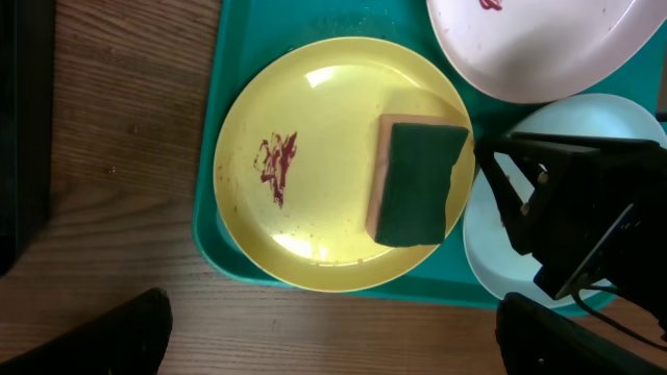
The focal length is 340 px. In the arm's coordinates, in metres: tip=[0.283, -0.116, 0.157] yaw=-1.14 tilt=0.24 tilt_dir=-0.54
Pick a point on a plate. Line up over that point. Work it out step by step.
Plate: at (295, 150)
Spot straight below the gripper: (289, 164)
Offset right in the image ≈ 0.005 m
Offset up in the image ≈ 0.010 m
Image right, in the arm's axes = (cos(yaw), sin(yaw)) = (cos(-1.14), sin(-1.14)) = (0.418, -0.909)
Image up, in the arm's axes = (-sin(yaw), cos(yaw)) = (0.909, 0.418)
Move = offset right * image right + offset up * image up = 0.005 * (0.418, -0.909) + 0.010 * (0.909, 0.418) = (0.011, 0.000) m
Target = tip + move = (0.283, -0.116) + (0.011, 0.000) = (0.294, -0.116) m
Distance to move = sqrt(0.011^2 + 0.000^2) = 0.011 m
Lined up before the move (within 0.02 m)? 0.011 < 0.02, so yes
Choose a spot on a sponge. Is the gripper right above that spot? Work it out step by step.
Sponge: at (420, 142)
Spot straight below the gripper: (289, 164)
Offset right in the image ≈ 0.084 m
Offset up in the image ≈ 0.021 m
Image right, in the arm's axes = (cos(yaw), sin(yaw)) = (cos(-1.14), sin(-1.14)) = (0.418, -0.909)
Image up, in the arm's axes = (-sin(yaw), cos(yaw)) = (0.909, 0.418)
Move = offset right * image right + offset up * image up = 0.084 * (0.418, -0.909) + 0.021 * (0.909, 0.418) = (0.054, -0.068) m
Target = tip + move = (0.283, -0.116) + (0.054, -0.068) = (0.337, -0.184) m
Distance to move = sqrt(0.054^2 + (-0.068)^2) = 0.087 m
Lined up (within 0.02 m)? 0.087 >= 0.02, so no
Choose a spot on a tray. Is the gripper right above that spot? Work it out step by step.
Tray: at (267, 26)
Spot straight below the gripper: (289, 164)
Offset right in the image ≈ -0.011 m
Offset up in the image ≈ 0.091 m
Image right, in the arm's axes = (cos(yaw), sin(yaw)) = (cos(-1.14), sin(-1.14)) = (0.418, -0.909)
Image up, in the arm's axes = (-sin(yaw), cos(yaw)) = (0.909, 0.418)
Move = offset right * image right + offset up * image up = -0.011 * (0.418, -0.909) + 0.091 * (0.909, 0.418) = (0.078, 0.048) m
Target = tip + move = (0.283, -0.116) + (0.078, 0.048) = (0.361, -0.068) m
Distance to move = sqrt(0.078^2 + 0.048^2) = 0.092 m
Lined up (within 0.02 m)? 0.092 >= 0.02, so no
